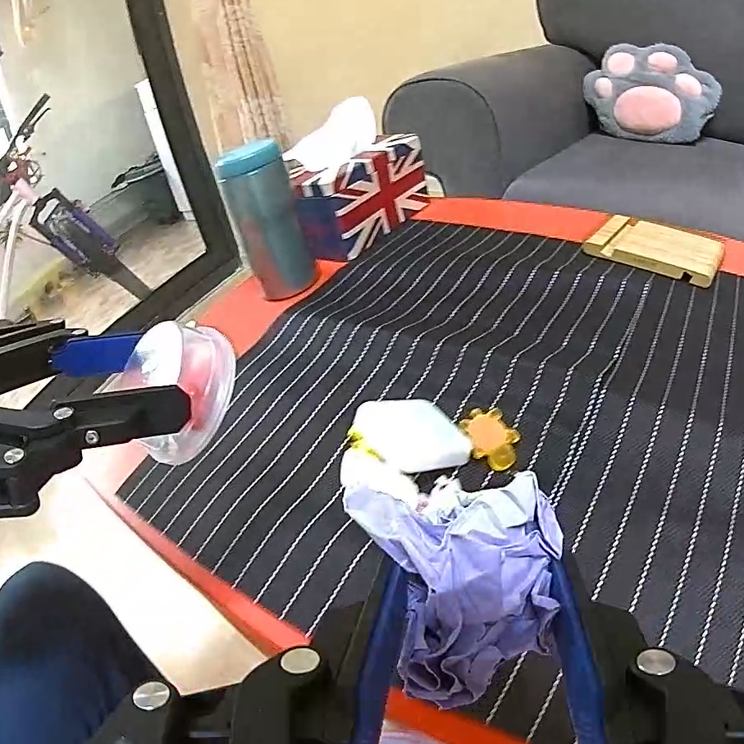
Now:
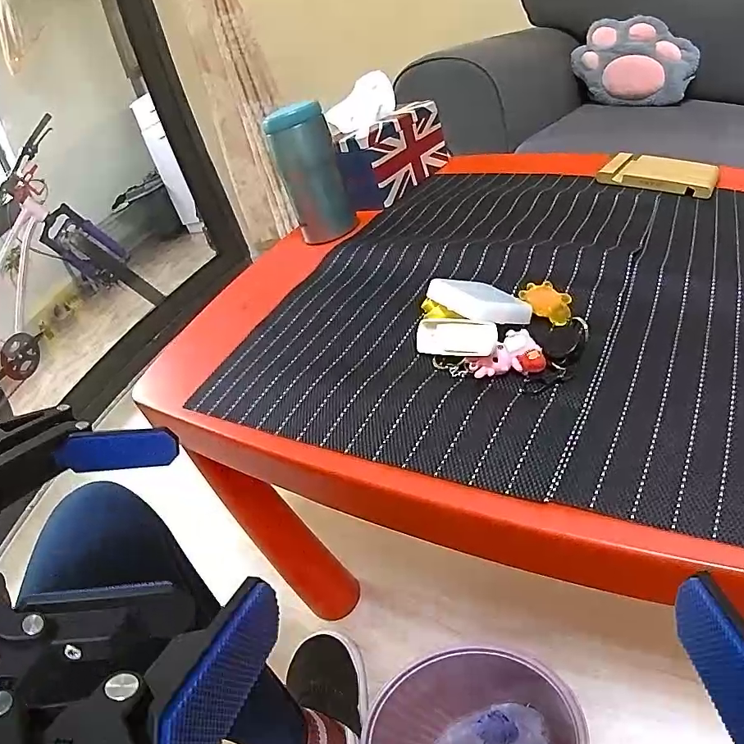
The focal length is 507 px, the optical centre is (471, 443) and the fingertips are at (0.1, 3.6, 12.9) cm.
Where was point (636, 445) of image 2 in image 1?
[553, 644]
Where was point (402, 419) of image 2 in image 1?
[315, 571]
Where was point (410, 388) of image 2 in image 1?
[329, 530]
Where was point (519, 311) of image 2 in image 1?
[455, 452]
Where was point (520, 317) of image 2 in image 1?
[455, 459]
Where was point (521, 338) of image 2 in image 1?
[450, 492]
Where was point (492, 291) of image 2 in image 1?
[430, 418]
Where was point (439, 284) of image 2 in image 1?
[367, 411]
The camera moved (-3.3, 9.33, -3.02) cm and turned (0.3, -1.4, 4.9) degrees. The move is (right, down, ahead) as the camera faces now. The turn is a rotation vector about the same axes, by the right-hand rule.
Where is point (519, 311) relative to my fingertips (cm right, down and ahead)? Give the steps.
Same point in image 1: (455, 452)
Lens distortion: small
Corrected for the turn = (455, 452) rotated by (-0.3, 1.4, -4.9) degrees = (468, 455)
Parallax in y = 455 - 311 = 144 px
Pixels from centre = 455 - 443 = 12 px
Depth = (focal length * move down - pixels from centre * move ahead) / parallax = (507 * 9.33 - 12 * (-3.02)) / 144 = (4730.31 - (-36.24)) / 144 = 4766.55 / 144 = 33.1 cm
Right of the camera ~ 3.2 cm
Down from the camera ~ -8.9 cm
Offset = (right, down, depth) - fingertips = (3.2, -8.9, 33.1) - (0.1, 3.6, 12.9) = (3.1, -12.5, 20.2) cm
Would closing now pinch that exact spot? no
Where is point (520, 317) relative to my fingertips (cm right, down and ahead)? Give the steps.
Same point in image 1: (455, 459)
Lens distortion: small
Corrected for the turn = (455, 459) rotated by (-0.3, 1.4, -4.9) degrees = (469, 462)
Parallax in y = 462 - 317 = 145 px
Pixels from centre = 462 - 443 = 19 px
Depth = (focal length * move down - pixels from centre * move ahead) / parallax = (507 * 9.33 - 19 * (-3.02)) / 145 = (4730.31 - (-57.38)) / 145 = 4787.69 / 145 = 33.0 cm
Right of the camera ~ 3.2 cm
Down from the camera ~ -8.4 cm
Offset = (right, down, depth) - fingertips = (3.2, -8.4, 33.0) - (0.1, 3.6, 12.9) = (3.1, -12.0, 20.1) cm
Would closing now pinch that exact spot? no
